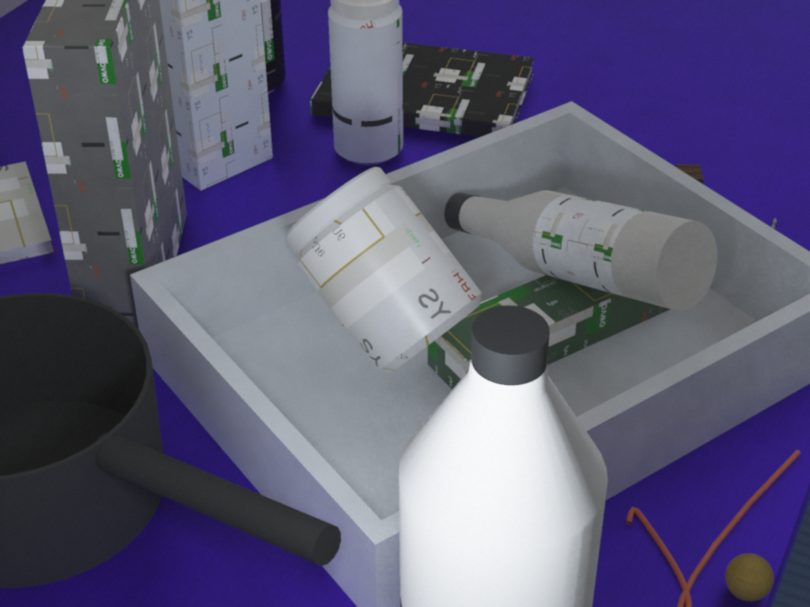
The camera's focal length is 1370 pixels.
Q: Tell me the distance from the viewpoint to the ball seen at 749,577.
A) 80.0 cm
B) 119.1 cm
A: A)
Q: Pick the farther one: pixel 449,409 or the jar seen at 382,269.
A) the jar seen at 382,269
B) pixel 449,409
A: A)
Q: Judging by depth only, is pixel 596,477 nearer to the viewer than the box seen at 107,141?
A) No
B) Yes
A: B)
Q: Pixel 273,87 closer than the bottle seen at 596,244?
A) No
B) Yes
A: A)
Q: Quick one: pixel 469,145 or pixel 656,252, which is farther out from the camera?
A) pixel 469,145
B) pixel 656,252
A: A)
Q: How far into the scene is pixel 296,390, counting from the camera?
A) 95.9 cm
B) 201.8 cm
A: A)
